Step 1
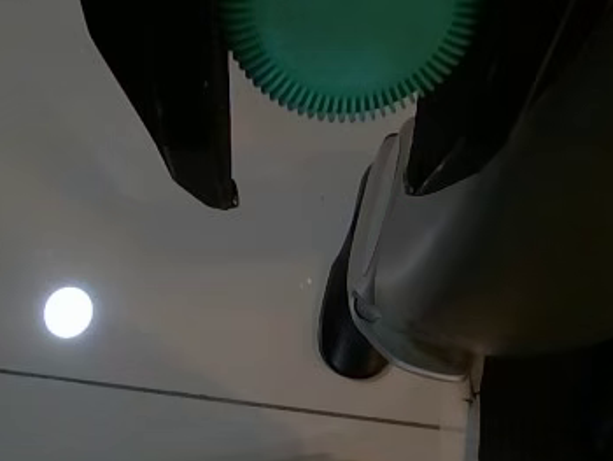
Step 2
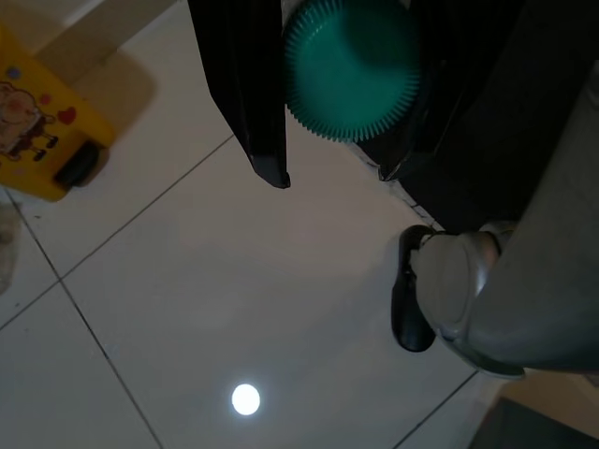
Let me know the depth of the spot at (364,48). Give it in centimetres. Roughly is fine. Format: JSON {"result_cm": 8}
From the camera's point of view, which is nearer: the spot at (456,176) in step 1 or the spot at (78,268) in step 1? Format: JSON {"result": "spot at (456,176) in step 1"}
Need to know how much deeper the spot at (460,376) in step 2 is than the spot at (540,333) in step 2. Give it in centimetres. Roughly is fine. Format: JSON {"result_cm": 38}
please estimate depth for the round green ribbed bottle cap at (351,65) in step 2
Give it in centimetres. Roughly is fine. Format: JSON {"result_cm": 8}
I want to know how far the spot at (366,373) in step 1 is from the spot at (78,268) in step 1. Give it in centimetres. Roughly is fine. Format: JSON {"result_cm": 27}
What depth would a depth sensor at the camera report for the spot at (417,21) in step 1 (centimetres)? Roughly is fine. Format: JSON {"result_cm": 8}
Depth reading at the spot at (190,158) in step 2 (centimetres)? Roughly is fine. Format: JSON {"result_cm": 65}
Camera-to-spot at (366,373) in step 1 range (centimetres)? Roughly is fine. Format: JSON {"result_cm": 62}
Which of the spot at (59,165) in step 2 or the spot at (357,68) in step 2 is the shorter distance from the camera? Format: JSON {"result": "spot at (357,68) in step 2"}
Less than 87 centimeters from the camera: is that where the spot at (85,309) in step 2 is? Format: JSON {"result": true}
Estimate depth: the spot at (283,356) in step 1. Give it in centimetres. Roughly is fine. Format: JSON {"result_cm": 63}
